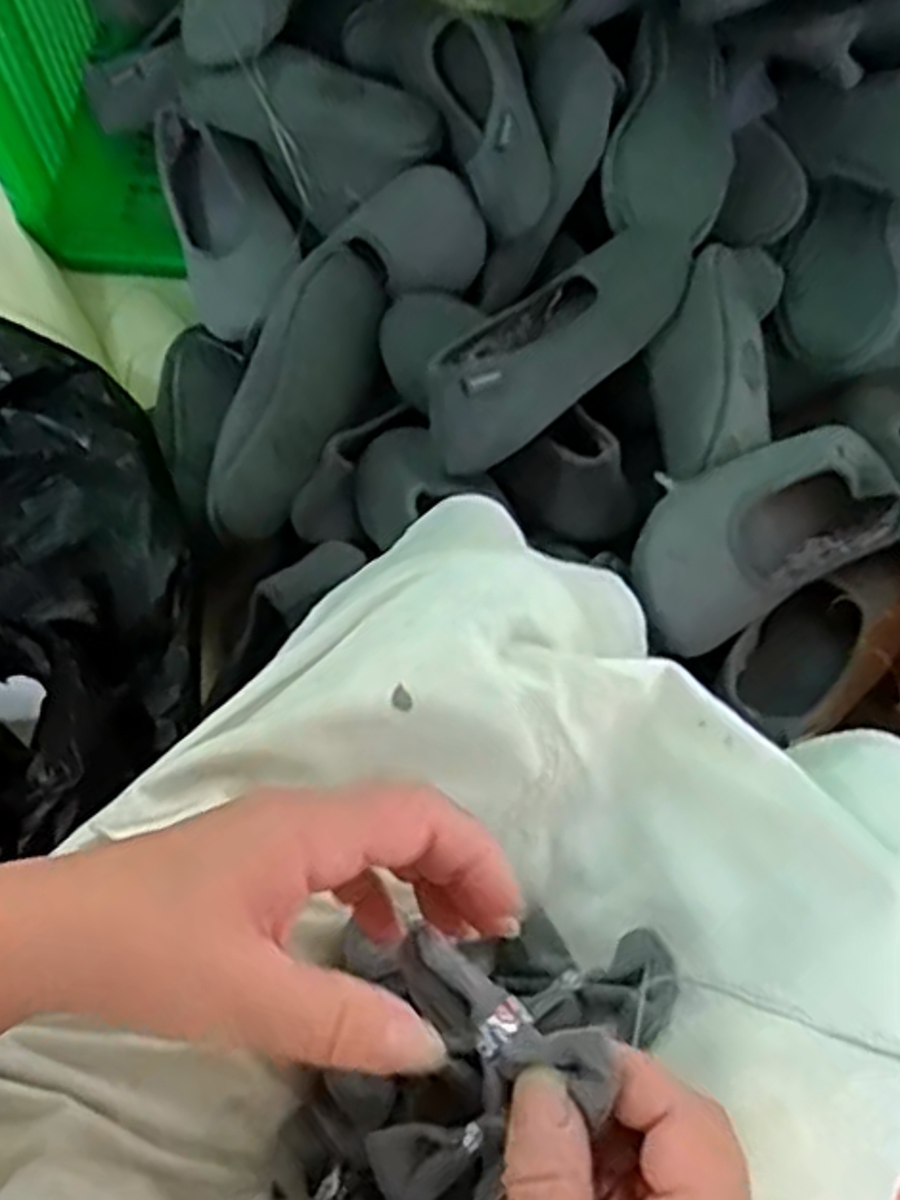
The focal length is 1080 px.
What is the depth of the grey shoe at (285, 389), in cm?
80.8
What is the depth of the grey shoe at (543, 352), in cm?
75.6
